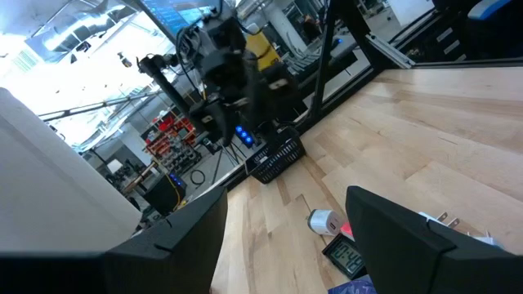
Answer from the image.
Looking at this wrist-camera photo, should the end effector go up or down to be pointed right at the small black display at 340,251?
down
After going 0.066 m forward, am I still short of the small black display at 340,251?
yes
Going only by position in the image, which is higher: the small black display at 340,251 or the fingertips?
the fingertips
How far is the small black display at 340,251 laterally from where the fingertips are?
right by 0.077 m
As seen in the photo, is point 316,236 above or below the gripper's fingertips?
below
